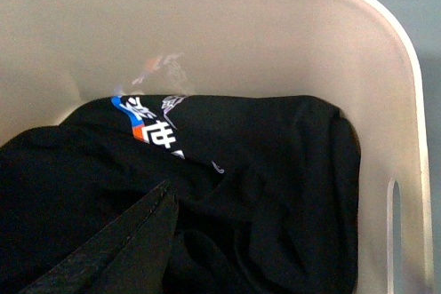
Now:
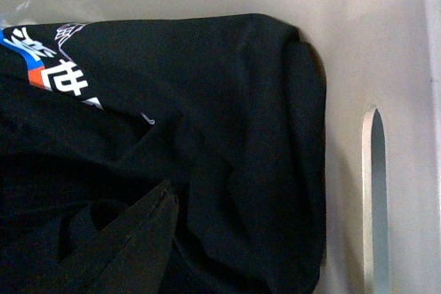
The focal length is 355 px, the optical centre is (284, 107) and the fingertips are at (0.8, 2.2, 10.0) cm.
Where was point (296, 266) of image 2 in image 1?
[336, 290]
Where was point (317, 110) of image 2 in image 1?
[354, 171]
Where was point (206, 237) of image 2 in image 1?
[266, 265]
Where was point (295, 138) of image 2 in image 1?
[337, 191]
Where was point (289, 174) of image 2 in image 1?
[333, 218]
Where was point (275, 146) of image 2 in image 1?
[323, 196]
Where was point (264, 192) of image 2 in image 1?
[314, 231]
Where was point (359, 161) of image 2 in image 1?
[386, 211]
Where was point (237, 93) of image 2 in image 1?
[294, 154]
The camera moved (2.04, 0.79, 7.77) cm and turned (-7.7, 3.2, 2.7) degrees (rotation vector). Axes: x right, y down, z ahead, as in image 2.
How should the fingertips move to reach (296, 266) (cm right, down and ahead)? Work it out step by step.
Match in image 1: (336, 290)
Lens distortion: small
Corrected for the turn = (336, 290) rotated by (7.7, -3.2, -2.7) degrees = (320, 230)
Shift in y = 230 - 266 = -36 px
Pixels from centre = 230 - 107 = 123 px
Depth = (focal length * move down - pixels from centre * move ahead) / shift = (355 * 0.79 - 123 * 7.77) / (-36) = (280.45 - 955.71) / (-36) = -675.26 / (-36) = 18.8 cm
Right of the camera = (x - centre x) * depth / focal length = (296 - 284) * 18.8 / 355 = 0.6 cm
Down from the camera = (y - centre y) * depth / focal length = (266 - 107) * 18.8 / 355 = 8.4 cm
From the fingertips = (right, down, depth) - fingertips = (0.6, 8.4, 18.8) - (0.8, 2.2, 10.0) = (-0.2, 6.2, 8.8) cm
Is that point where the fingertips would close? no
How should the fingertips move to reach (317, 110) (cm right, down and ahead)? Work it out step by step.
Match in image 1: (354, 171)
Lens distortion: small
Corrected for the turn = (354, 171) rotated by (7.7, -3.2, -2.7) degrees = (334, 119)
Shift in x = 334 - 317 = 17 px
Pixels from centre = 334 - 284 = 50 px
Depth = (focal length * move right - pixels from centre * move ahead) / shift = (355 * 2.04 - 50 * 7.77) / 17 = (724.2 - 388.5) / 17 = 335.7 / 17 = 19.7 cm
Right of the camera = (x - centre x) * depth / focal length = (317 - 284) * 19.7 / 355 = 1.8 cm
Down from the camera = (y - centre y) * depth / focal length = (110 - 107) * 19.7 / 355 = 0.2 cm
From the fingertips = (right, down, depth) - fingertips = (1.8, 0.2, 19.7) - (0.8, 2.2, 10.0) = (1.0, -2.0, 9.7) cm
Is that point where the fingertips would close? no
